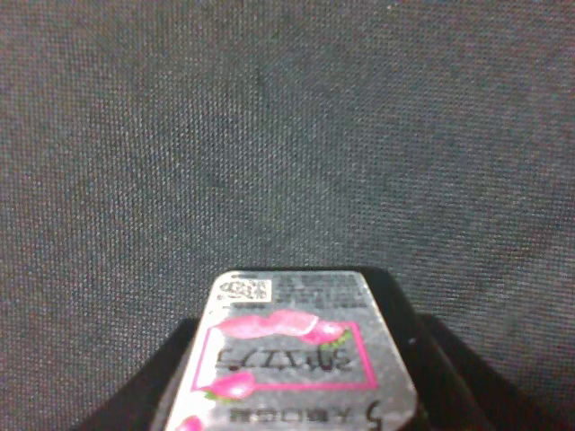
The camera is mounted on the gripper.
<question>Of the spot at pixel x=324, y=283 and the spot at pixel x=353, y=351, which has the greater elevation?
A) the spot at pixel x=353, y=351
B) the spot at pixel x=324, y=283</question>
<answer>A</answer>
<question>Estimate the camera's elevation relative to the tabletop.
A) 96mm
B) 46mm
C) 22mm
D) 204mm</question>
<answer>D</answer>
